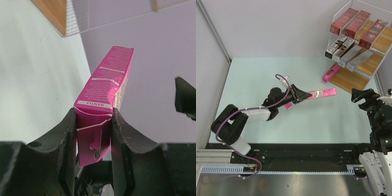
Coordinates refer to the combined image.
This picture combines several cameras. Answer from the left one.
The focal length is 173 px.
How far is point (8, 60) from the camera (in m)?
0.29
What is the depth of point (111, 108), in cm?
12.8
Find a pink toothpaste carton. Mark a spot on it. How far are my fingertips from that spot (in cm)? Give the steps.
Where the fingertips would meet: pixel (94, 111), depth: about 14.9 cm
Pink toothpaste carton: pixel (106, 87), depth: about 14.8 cm
Forward = object depth - fingertip depth = 14.8 - 14.9 = -0.1 cm
Right of the fingertips: about 1.0 cm
Down from the fingertips: about -2.1 cm
Straight-line distance = sqrt(forward^2 + right^2 + down^2) = sqrt((-0.1)^2 + 1.0^2 + (-2.1)^2) = 2.3 cm
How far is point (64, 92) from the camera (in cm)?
44.8
